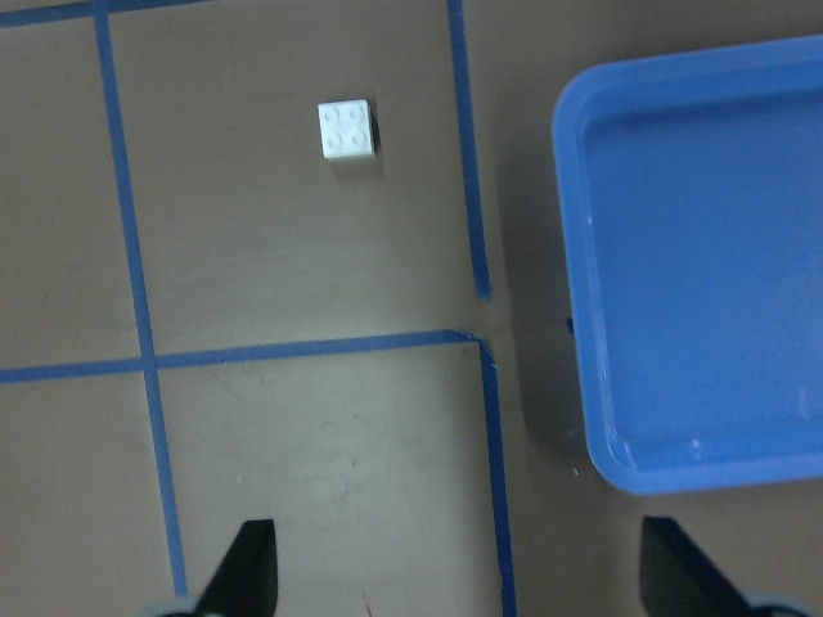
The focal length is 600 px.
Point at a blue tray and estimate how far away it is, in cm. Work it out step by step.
Position in the image: (689, 153)
Opposite edges: (685, 54), (726, 486)
Size in pixels = sqrt((726 - 685)**2 + (486 - 54)**2) = 434 px
Physical size ~ 27.3 cm
Depth = focal length * physical size / size in pixels = 600 * 27.3 / 434 = 37.7 cm
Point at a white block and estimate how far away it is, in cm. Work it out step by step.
Position in the image: (343, 118)
Opposite edges: (343, 102), (349, 157)
Size in pixels = sqrt((349 - 343)**2 + (157 - 102)**2) = 55 px
Physical size ~ 3.6 cm
Depth = focal length * physical size / size in pixels = 600 * 3.6 / 55 = 39.3 cm
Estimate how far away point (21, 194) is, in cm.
42.0
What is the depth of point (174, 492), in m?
0.439
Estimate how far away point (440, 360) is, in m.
0.419
